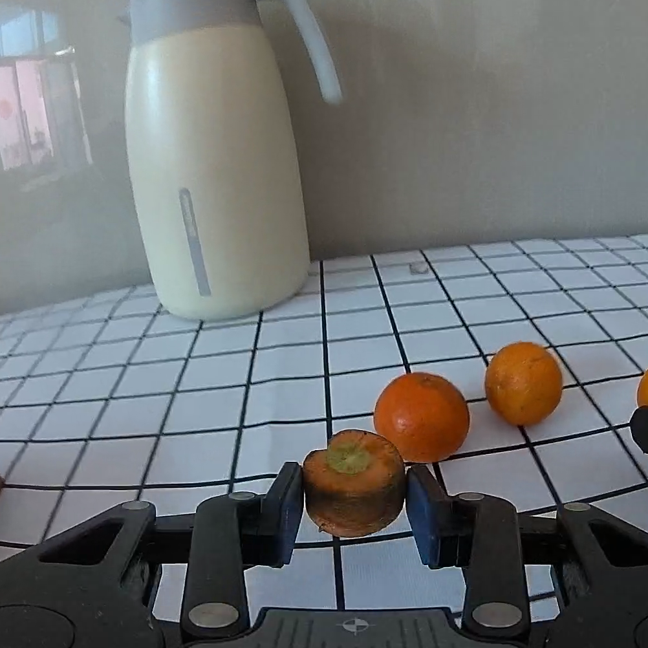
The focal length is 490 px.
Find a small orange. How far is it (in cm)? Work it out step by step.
Location: (422, 413)
Endpoints: (389, 383), (457, 450)
Apparent size = √((457 - 389)² + (450 - 383)²) = 95 px
Physical size ≈ 4.2 cm
Distance from the camera = focal length × physical size / apparent size = 490 × 4.2 / 95 = 21.7 cm
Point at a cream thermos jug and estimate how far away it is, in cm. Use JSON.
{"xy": [211, 144], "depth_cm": 29.3}
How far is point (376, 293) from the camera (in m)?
0.376
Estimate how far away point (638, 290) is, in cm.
34.7
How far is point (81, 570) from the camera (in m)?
0.065
